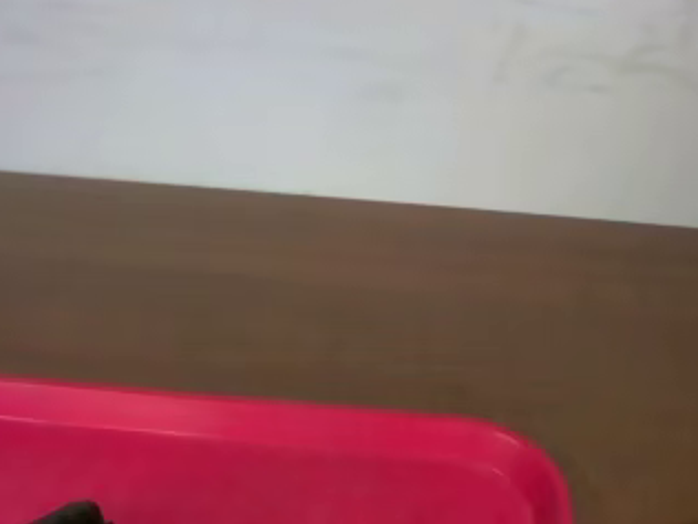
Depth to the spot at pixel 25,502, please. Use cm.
Its depth is about 32.9 cm.

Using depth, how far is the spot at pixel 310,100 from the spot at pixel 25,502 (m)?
My estimate is 0.389 m.

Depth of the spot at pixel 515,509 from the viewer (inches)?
Looks like 12.4 in.

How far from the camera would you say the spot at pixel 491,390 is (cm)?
The spot at pixel 491,390 sits about 39.9 cm away.

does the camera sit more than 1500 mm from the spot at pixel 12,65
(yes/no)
No

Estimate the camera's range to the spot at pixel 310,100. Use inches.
Roughly 24.2 in.

